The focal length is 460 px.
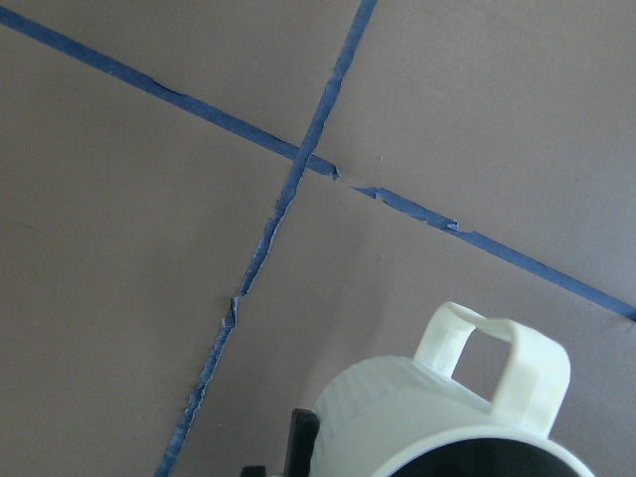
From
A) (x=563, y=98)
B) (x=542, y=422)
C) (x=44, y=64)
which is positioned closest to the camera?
(x=542, y=422)

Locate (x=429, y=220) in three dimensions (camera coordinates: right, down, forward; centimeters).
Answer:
(8.1, -1.5, 33.7)

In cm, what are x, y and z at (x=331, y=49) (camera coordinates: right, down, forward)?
(0.9, -13.1, 31.6)

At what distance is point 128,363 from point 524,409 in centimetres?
24.7

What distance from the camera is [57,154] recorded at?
29.1 cm

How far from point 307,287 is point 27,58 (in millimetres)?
229

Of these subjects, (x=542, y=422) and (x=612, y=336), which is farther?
(x=612, y=336)

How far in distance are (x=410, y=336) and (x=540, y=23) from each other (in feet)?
0.82

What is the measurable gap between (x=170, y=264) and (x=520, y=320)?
0.860ft

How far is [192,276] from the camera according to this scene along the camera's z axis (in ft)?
1.02

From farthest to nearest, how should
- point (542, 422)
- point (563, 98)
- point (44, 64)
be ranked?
point (563, 98)
point (44, 64)
point (542, 422)

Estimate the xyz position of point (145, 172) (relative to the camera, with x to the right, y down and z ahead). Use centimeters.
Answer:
(-11.2, -4.5, 30.1)

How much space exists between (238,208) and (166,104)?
0.08 metres

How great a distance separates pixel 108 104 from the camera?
29.4cm

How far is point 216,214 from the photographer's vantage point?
0.31 meters

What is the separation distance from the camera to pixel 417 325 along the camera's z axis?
0.34m

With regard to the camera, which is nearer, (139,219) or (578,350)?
(139,219)

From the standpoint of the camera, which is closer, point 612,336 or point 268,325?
point 268,325

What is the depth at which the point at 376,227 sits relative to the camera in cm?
33.1

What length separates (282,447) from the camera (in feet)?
1.08

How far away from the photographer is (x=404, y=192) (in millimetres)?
333

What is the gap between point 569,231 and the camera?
0.36 metres

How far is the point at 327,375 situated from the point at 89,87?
248 mm
